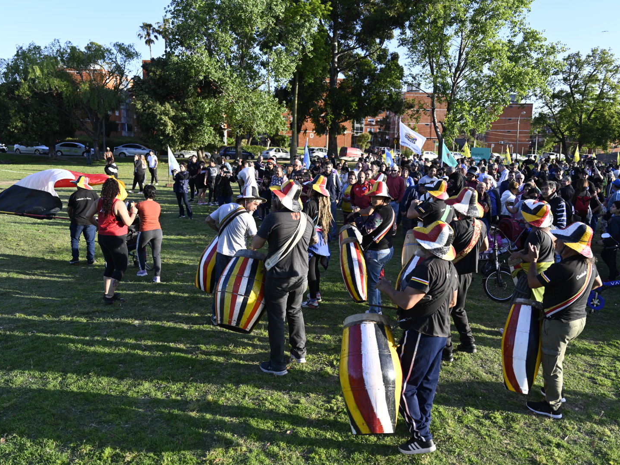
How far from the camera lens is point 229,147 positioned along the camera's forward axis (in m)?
44.1

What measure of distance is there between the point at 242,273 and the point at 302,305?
2.54 m

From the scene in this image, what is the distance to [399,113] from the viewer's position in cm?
4030

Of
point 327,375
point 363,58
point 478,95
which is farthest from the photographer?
point 363,58

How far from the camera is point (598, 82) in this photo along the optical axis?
4306cm

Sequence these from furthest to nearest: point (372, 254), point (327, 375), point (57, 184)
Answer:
point (57, 184) > point (372, 254) > point (327, 375)

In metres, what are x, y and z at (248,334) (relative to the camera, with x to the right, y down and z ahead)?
(-0.86, 1.44, 6.33)

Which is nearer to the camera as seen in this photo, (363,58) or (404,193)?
(404,193)

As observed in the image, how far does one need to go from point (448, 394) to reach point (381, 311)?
2.23m

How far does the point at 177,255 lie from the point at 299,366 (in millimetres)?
5813

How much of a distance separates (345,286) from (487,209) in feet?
12.5

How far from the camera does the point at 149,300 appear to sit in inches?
294

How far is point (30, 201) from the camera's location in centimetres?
1123

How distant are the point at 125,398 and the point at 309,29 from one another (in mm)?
32075

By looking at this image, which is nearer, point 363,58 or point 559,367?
point 559,367

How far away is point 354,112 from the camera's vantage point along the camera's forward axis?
38.9 meters

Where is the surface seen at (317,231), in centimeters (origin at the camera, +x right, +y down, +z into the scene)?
(12, -2, 679)

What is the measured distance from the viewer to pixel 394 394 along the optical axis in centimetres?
371

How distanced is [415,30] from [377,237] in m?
30.7

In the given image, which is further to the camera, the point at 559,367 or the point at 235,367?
the point at 235,367

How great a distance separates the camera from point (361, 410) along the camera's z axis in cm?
368

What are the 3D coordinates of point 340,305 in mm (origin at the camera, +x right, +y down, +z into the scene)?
(519, 1221, 7527)

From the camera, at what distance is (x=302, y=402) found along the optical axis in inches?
184
